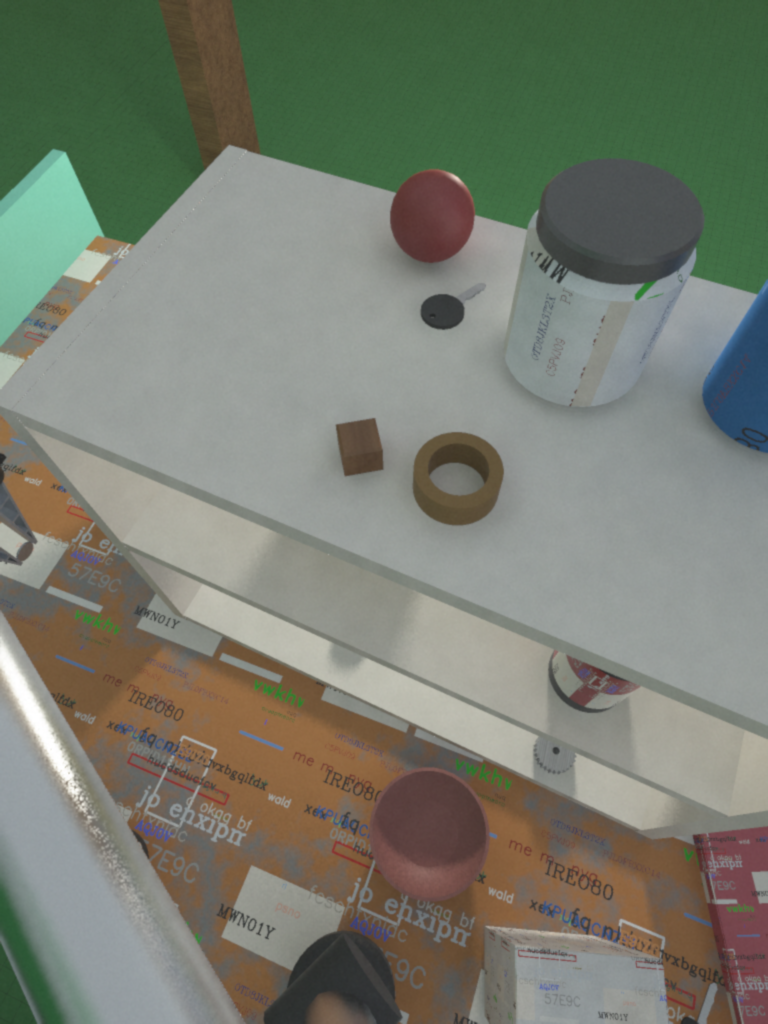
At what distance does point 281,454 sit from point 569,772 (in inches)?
17.36

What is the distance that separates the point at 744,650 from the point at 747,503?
83 millimetres

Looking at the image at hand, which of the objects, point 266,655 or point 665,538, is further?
point 266,655

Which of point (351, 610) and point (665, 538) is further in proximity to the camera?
point (351, 610)

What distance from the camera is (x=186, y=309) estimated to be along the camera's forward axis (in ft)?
1.391

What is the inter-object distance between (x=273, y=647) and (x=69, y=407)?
0.364m

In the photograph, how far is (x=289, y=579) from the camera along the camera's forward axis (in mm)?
524

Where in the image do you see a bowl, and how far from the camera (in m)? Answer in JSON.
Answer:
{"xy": [429, 834], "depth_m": 0.605}

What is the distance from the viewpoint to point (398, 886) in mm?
559

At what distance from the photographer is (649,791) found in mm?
608

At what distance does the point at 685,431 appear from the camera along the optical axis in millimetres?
372

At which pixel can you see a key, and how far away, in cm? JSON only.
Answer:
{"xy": [447, 308], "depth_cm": 41.6}

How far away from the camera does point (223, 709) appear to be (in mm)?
666

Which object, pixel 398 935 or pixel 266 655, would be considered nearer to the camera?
pixel 398 935

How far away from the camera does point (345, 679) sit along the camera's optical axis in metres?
0.663

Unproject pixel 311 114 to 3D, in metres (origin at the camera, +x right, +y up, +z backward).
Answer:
(-0.272, 1.489, -2.441)

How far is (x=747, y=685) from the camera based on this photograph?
302mm

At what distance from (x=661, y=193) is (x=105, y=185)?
244.1 centimetres

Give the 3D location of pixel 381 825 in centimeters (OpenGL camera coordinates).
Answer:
(-0.2, -28.7, -59.7)
